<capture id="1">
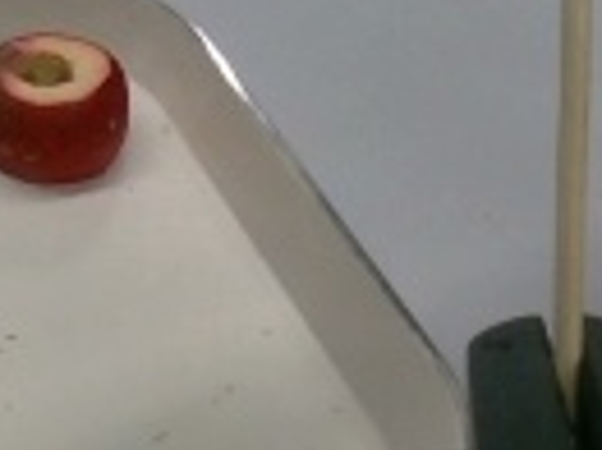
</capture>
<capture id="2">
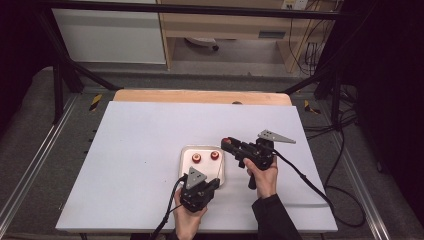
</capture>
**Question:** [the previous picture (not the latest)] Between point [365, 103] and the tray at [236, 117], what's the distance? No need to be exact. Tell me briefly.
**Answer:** Somewhere around 0.05 m.

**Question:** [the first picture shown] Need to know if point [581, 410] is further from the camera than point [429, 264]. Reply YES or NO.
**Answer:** NO

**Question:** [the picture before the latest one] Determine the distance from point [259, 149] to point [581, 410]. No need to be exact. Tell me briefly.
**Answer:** Around 0.12 m.

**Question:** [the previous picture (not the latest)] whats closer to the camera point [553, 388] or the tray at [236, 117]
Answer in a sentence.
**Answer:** That would be point [553, 388].

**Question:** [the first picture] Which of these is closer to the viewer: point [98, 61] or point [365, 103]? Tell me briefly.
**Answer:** Point [98, 61].

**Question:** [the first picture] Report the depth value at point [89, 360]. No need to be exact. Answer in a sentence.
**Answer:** Its depth is about 0.17 m.

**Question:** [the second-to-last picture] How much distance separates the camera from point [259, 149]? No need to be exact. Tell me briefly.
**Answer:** About 0.20 m from the camera.

